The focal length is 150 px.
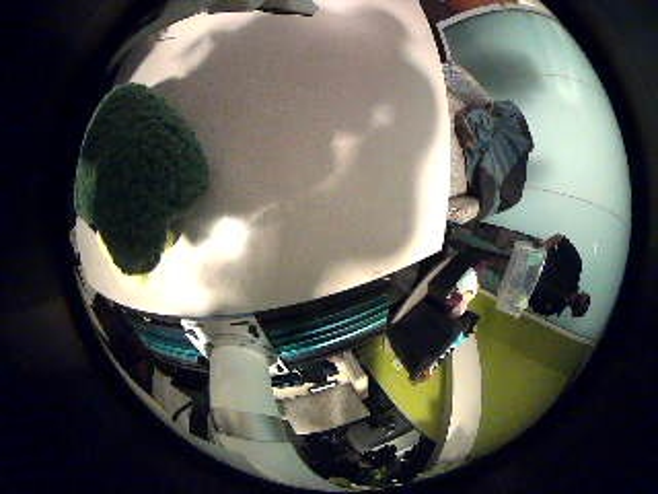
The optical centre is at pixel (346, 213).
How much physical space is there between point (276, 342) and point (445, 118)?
1.467 feet

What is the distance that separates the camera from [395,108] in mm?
151

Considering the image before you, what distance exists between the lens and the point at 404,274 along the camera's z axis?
1396mm

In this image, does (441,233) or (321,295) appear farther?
(441,233)

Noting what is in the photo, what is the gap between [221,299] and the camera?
0.108 meters

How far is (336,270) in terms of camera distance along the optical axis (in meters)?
0.158

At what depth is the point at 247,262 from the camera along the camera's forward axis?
0.117 meters

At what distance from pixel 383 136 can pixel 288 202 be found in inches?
4.53

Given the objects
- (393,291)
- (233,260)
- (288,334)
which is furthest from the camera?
(393,291)

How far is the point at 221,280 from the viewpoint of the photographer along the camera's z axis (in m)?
0.107

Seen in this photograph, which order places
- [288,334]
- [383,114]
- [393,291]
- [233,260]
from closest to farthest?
[233,260] < [383,114] < [288,334] < [393,291]

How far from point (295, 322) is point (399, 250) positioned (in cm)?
19.0

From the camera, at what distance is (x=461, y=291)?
2.246 feet

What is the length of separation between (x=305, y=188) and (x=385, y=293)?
0.794 feet

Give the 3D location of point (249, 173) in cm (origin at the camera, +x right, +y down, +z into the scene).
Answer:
(-7.7, -2.9, 10.6)

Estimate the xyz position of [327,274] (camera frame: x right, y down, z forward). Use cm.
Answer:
(-2.2, 6.7, 15.5)

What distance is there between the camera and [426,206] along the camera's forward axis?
20.3 centimetres

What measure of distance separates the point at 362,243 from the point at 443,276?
0.873m

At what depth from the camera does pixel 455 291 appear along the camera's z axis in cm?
69.0

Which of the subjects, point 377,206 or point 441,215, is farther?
point 441,215

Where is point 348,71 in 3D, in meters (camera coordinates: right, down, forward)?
(0.000, -0.139, 0.120)

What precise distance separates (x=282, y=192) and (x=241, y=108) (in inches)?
3.07

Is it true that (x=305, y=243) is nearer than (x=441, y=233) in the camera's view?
Yes
